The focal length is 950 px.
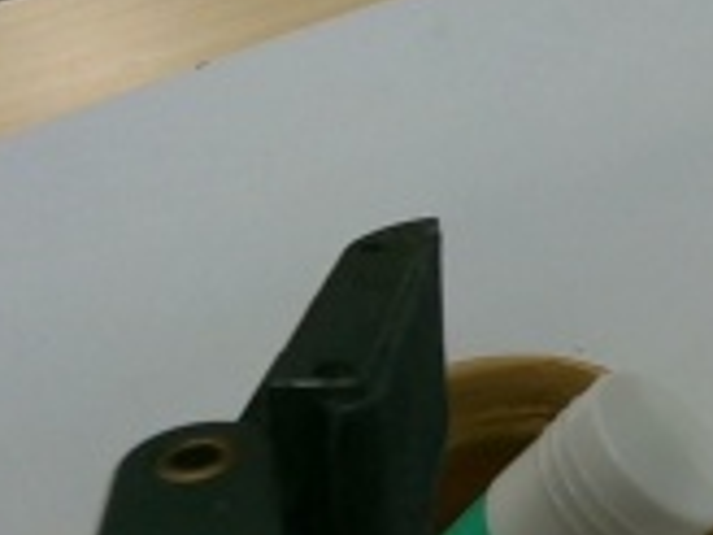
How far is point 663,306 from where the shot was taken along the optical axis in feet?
0.80

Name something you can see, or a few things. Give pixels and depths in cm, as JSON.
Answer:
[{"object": "glue stick", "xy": [597, 498], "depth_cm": 12.2}]

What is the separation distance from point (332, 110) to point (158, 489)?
242mm

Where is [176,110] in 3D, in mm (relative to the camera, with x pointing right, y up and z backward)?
(-54, 49, -312)

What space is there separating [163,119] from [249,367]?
9.8 centimetres

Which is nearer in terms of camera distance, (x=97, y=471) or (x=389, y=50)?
(x=97, y=471)

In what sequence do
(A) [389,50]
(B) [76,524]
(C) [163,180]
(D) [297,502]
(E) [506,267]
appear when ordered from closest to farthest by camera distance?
1. (D) [297,502]
2. (B) [76,524]
3. (E) [506,267]
4. (C) [163,180]
5. (A) [389,50]

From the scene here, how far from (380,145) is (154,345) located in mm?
87

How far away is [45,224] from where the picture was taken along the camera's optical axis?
0.29m

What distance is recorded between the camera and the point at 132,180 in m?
0.30

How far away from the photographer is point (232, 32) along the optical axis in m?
0.36

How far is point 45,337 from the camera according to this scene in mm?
267

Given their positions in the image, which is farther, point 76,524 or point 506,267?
point 506,267

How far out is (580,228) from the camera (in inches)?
10.34

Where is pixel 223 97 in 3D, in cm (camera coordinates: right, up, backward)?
(-4.0, 5.4, -31.3)

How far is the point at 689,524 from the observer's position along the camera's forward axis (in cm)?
11.9

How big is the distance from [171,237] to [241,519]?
0.724 ft

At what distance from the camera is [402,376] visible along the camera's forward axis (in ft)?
0.27
